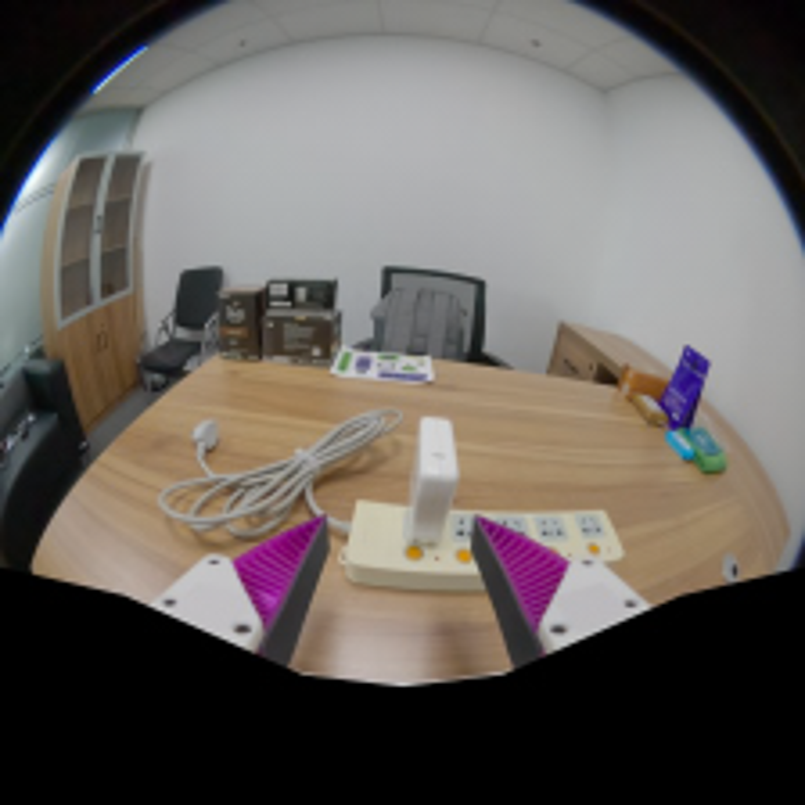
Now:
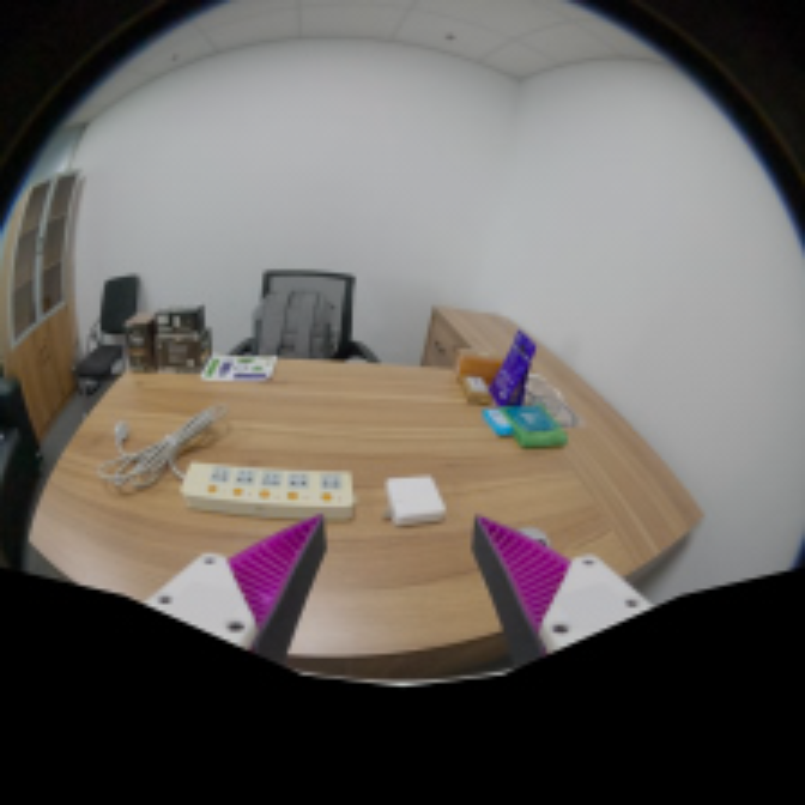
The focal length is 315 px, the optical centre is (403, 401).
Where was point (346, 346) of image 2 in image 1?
[479, 357]
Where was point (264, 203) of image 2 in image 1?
[371, 198]
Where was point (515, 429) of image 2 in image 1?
[697, 453]
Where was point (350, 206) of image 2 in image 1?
[466, 209]
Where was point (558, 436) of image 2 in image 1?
[723, 460]
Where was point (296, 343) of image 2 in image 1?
[428, 348]
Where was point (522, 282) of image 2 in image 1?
[643, 300]
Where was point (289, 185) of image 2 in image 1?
[398, 181]
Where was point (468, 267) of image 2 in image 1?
[585, 283]
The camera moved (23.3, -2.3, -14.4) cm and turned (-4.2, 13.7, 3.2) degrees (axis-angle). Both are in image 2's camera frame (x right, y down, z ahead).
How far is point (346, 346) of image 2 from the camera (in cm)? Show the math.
Match in image 1: (479, 357)
Lens distortion: small
Without the rotation = (479, 357) rotated by (4.2, -13.7, -3.2) degrees = (400, 333)
Disparity in x = 400 - 346 = 54 px
Pixels from centre = 400 - 403 = -3 px
Depth = (focal length * move right - pixels from centre * move ahead) / disparity = (315 * 23.3 - (-3) * (-14.4)) / 54 = (7339.5 - 43.2) / 54 = 7296.3 / 54 = 135.1 cm
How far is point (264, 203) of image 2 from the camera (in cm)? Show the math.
Match in image 1: (371, 198)
Lens distortion: too large to triangulate
Depth by eye: about 135.2 cm
